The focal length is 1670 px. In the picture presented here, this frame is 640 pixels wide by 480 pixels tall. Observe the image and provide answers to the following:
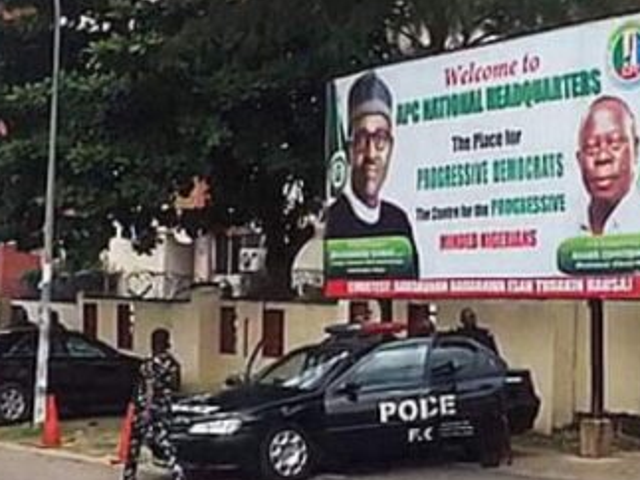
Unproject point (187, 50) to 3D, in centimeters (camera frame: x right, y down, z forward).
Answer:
(-194, -277, 2468)

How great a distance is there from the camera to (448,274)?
1989 cm

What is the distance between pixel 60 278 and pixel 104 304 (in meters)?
7.16

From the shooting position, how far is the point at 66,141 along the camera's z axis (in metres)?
25.4

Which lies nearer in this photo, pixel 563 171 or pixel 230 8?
pixel 563 171

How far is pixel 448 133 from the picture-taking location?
19774 millimetres

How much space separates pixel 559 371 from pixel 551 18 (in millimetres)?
5047

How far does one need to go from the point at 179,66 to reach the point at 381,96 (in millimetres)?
4988

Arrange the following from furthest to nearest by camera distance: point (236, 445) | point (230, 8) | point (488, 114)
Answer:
1. point (230, 8)
2. point (488, 114)
3. point (236, 445)

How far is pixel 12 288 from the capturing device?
48.1m

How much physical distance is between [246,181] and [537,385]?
28.1ft

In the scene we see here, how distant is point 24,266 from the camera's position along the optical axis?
170 ft

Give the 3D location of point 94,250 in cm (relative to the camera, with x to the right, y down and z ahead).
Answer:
(-360, 18, 2686)

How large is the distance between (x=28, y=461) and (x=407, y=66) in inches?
256

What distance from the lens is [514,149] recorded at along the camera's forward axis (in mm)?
18808

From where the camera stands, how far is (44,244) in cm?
2511

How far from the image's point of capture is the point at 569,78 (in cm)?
1799

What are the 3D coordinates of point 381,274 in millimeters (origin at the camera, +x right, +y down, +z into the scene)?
(772, 435, 21013)

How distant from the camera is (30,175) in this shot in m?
26.9

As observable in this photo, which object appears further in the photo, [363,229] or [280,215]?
[280,215]

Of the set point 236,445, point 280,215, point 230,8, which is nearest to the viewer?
point 236,445

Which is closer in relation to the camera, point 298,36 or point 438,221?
point 438,221

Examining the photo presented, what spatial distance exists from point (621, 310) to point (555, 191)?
6.95 ft
